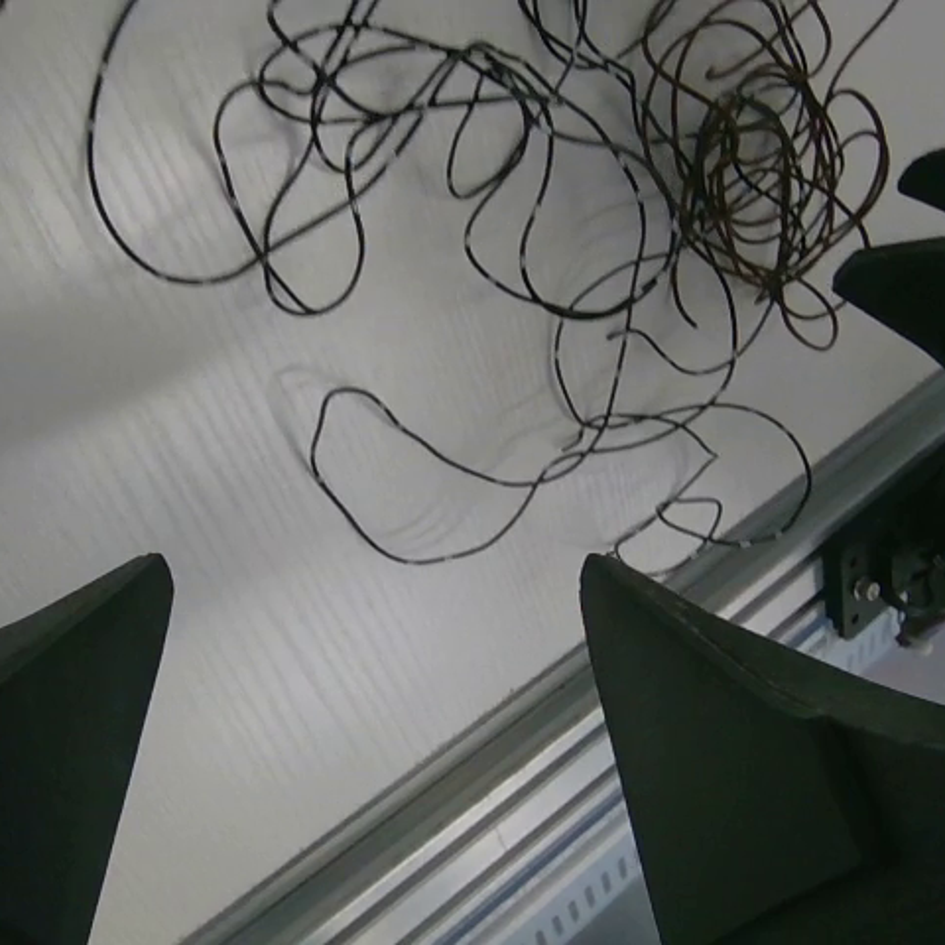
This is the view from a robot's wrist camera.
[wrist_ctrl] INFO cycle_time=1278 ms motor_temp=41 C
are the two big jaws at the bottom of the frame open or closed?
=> They're open, with a wide gap between them.
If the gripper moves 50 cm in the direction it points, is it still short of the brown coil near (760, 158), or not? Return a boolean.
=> False
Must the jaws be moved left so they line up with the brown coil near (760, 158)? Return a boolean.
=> False
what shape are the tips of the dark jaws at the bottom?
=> Tapered, wedge-like points
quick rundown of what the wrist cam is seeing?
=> A pale surface has long, thin, dark cord lying across it in loose loops, with a denser brownish tangle at the upper right. Dark gripper fingers poke in from the bottom corners and the right edge. A metal rail runs diagonally across the lower right.
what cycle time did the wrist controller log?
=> 1278 ms
